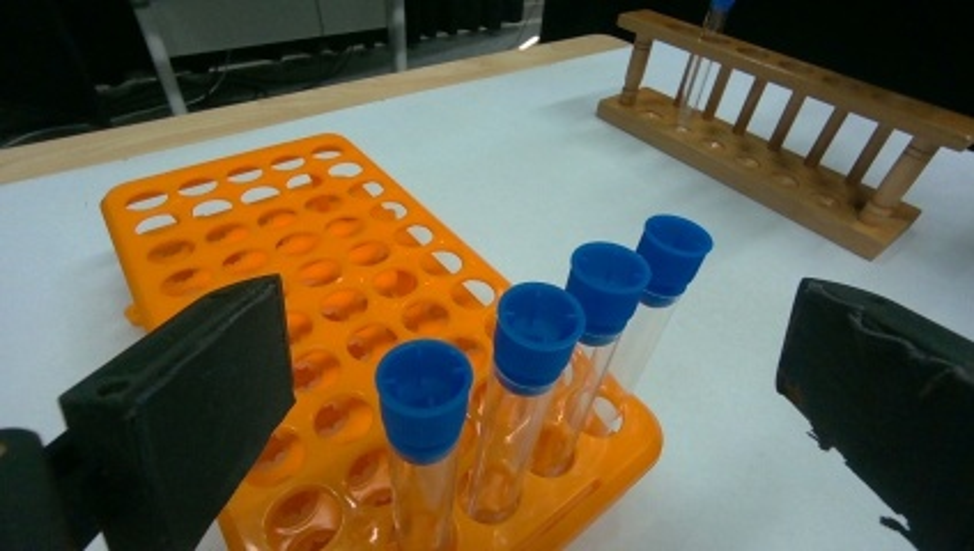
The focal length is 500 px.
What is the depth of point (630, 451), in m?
0.155
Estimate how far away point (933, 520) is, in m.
0.062
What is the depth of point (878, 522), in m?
0.193
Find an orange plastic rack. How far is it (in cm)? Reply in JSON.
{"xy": [292, 210], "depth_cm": 23.4}
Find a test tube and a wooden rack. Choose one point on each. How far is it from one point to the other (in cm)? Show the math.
Test tube: at (423, 375), depth ~ 8.8 cm
Wooden rack: at (860, 214), depth ~ 32.3 cm
Gap in the image plane ~ 26.3 cm
Depth gap = 32.3 - 8.8 = 23.5 cm
Distance = sqrt(gap in the image plane**2 + depth gap**2) = sqrt(26.3**2 + 23.5**2) = 35.3 cm
